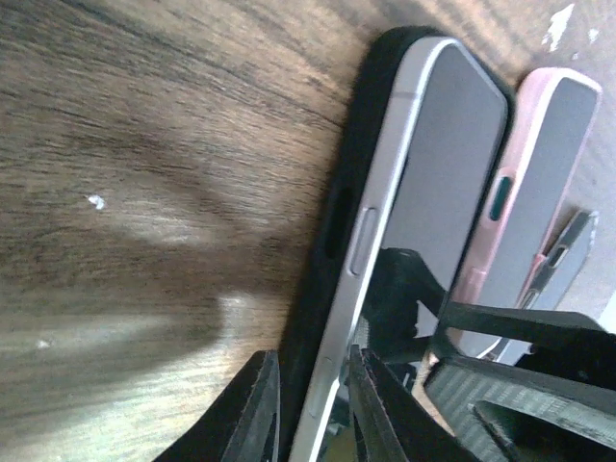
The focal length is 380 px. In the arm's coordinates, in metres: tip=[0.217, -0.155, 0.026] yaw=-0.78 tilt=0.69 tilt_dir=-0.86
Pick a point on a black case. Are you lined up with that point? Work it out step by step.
Black case: pixel (304, 329)
Going straight down, the gripper lands at: (293, 352)
Gap right in the image ≈ 0.005 m
Gap up in the image ≈ 0.004 m
Image right, in the arm's axes = (cos(yaw), sin(yaw)) = (cos(-0.78), sin(-0.78)) = (0.711, -0.703)
Image up, in the arm's axes = (-sin(yaw), cos(yaw)) = (0.703, 0.711)
Move = gap right × image right + gap up × image up = 0.005 × (0.711, -0.703) + 0.004 × (0.703, 0.711) = (0.006, -0.001) m
New position = tip + move = (0.217, -0.155) + (0.006, -0.001) = (0.223, -0.156) m
Length of the move = √(0.006² + (-0.001)²) = 0.006 m
Lined up (within 0.02 m)? 0.006 < 0.02, so yes
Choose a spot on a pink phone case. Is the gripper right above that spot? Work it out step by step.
Pink phone case: pixel (535, 91)
Going straight down, the gripper lands at: (293, 352)
Gap right in the image ≈ 0.120 m
Gap up in the image ≈ 0.055 m
Image right, in the arm's axes = (cos(yaw), sin(yaw)) = (cos(-0.78), sin(-0.78)) = (0.711, -0.703)
Image up, in the arm's axes = (-sin(yaw), cos(yaw)) = (0.703, 0.711)
Move = gap right × image right + gap up × image up = 0.120 × (0.711, -0.703) + 0.055 × (0.703, 0.711) = (0.124, -0.045) m
New position = tip + move = (0.217, -0.155) + (0.124, -0.045) = (0.341, -0.200) m
Length of the move = √(0.124² + (-0.045)²) = 0.132 m
Lined up (within 0.02 m)? 0.132 ≥ 0.02, so no
